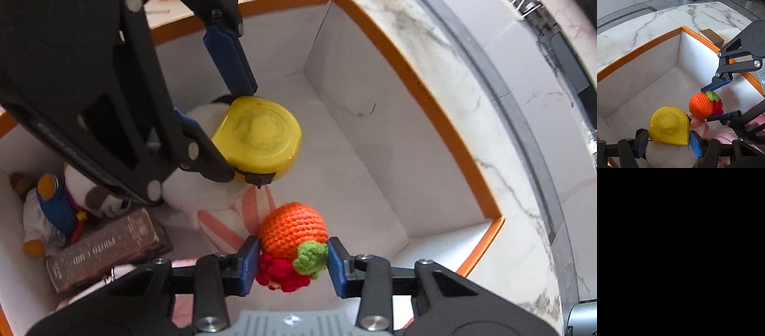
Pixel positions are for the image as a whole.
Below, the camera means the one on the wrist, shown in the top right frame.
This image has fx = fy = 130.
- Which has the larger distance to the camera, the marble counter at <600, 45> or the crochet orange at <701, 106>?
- The marble counter is further.
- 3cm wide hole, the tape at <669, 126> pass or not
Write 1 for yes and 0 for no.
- 0
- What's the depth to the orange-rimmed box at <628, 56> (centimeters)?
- Around 17.0cm.
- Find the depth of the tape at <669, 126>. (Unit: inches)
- It's roughly 6.0in from the lens.
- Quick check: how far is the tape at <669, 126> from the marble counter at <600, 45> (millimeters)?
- My estimate is 360mm.
